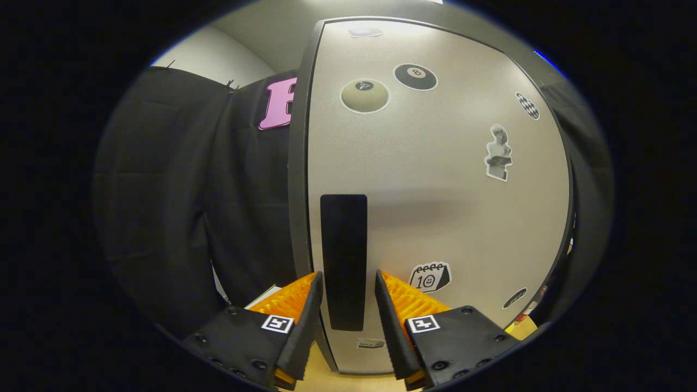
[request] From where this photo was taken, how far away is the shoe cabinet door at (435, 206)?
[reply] Estimated at 134 millimetres.
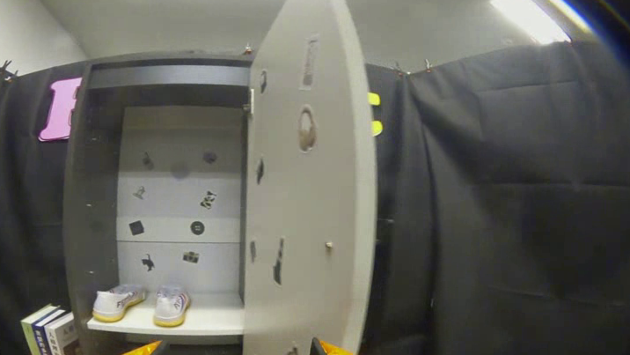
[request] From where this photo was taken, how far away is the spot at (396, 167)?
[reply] Estimated at 1178 millimetres.
